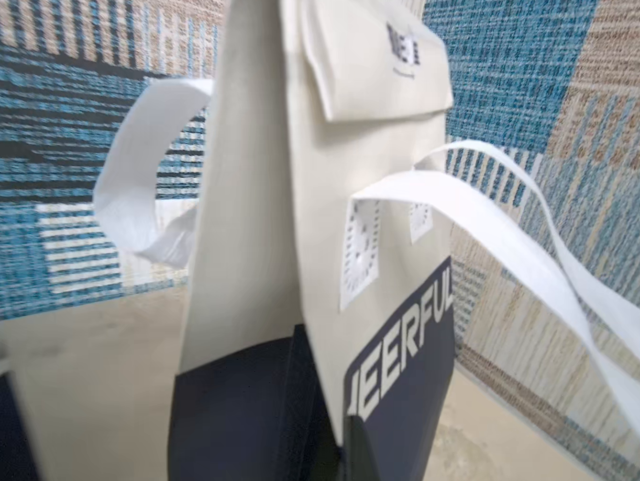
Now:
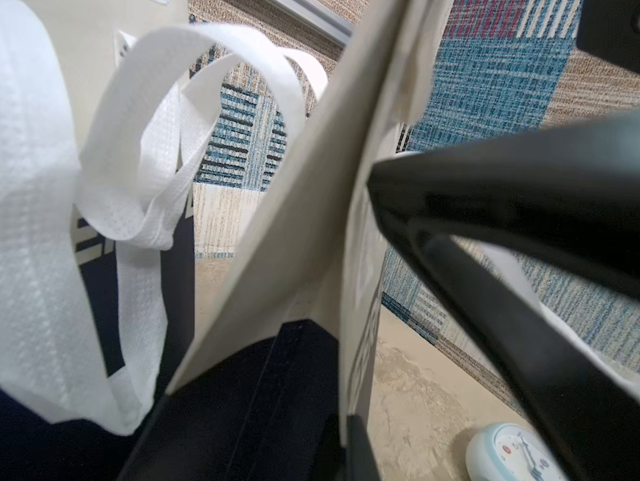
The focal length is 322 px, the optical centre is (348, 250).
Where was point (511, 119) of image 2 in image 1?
[534, 59]
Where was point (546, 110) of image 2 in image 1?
[585, 37]
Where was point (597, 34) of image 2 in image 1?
moved
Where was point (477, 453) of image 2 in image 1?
out of view
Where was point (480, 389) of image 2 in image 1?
[518, 426]
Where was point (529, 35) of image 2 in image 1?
out of view
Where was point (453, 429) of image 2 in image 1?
out of view
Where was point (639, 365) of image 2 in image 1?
out of view
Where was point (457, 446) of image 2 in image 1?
out of view
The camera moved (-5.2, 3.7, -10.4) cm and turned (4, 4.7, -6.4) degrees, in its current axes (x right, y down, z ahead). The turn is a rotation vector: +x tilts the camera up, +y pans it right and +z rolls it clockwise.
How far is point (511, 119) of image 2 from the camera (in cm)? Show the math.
In image 1: (534, 59)
Lens distortion: small, but non-square pixels can throw off triangulation
Depth ≈ 49.1 cm
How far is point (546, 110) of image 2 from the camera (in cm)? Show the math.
In image 1: (585, 37)
Lens distortion: small, but non-square pixels can throw off triangulation
Depth ≈ 45.5 cm
